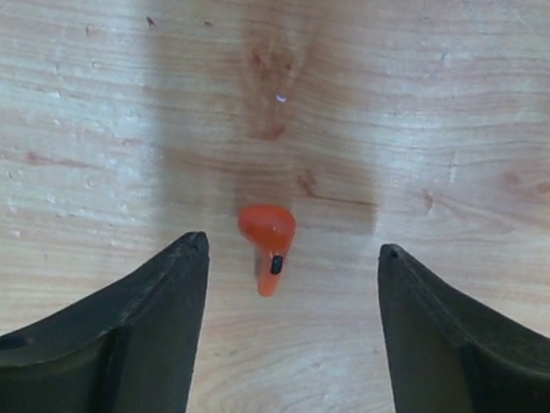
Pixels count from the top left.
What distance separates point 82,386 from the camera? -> ~68 millimeters.
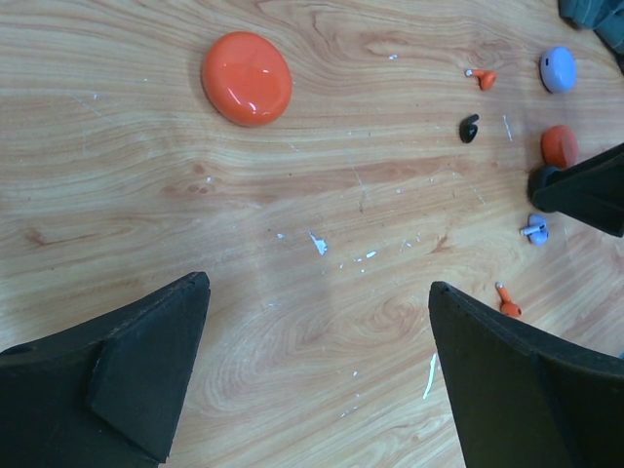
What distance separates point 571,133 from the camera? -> ~405 millimeters.
